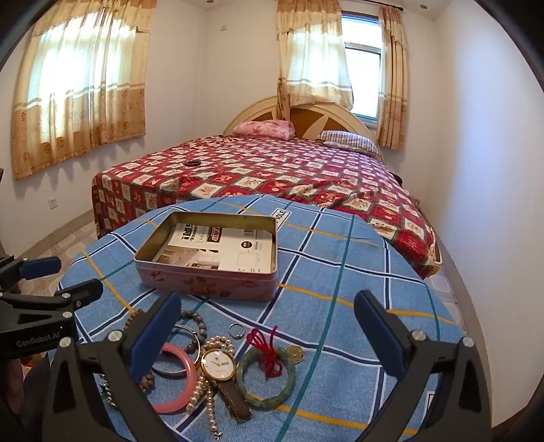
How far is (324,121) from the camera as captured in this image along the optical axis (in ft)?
6.61

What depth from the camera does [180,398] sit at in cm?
12.9

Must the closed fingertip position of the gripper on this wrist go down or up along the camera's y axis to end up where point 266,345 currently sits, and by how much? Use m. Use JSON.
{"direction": "down", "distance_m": 0.073}

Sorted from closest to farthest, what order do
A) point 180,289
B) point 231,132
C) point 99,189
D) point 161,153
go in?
point 180,289 → point 99,189 → point 161,153 → point 231,132

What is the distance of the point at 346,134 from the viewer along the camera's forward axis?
1.79m

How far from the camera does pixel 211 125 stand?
251.8 cm

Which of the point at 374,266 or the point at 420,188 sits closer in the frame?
the point at 374,266

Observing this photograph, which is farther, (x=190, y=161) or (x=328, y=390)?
(x=190, y=161)

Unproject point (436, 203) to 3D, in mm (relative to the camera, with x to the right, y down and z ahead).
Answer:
(1833, -301, 1672)

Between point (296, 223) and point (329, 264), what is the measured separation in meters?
0.13

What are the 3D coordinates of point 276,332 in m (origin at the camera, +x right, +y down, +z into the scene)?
(0.013, 0.115, 0.219)

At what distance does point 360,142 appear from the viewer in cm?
171.1

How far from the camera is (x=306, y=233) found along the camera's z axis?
39.7cm

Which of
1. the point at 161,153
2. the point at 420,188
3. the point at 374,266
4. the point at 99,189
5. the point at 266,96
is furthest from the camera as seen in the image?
the point at 266,96

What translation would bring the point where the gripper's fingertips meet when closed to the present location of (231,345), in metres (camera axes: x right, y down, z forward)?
(-0.038, 0.086, 0.068)

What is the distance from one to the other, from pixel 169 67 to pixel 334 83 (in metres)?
1.94

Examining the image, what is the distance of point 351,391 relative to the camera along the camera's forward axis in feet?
0.48

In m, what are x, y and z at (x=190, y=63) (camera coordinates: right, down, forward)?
(-1.005, -2.261, 1.987)

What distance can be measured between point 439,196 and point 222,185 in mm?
2189

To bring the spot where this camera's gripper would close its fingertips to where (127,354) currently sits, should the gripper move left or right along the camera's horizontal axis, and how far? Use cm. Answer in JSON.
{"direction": "left", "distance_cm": 5.1}

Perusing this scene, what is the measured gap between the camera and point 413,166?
1.82 metres

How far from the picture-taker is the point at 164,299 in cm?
8.9

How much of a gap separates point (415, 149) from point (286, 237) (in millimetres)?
2286

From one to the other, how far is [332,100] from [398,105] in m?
0.74

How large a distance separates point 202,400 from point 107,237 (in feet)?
1.16

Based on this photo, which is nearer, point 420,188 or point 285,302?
point 285,302

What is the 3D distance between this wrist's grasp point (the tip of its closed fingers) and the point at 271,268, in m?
0.18
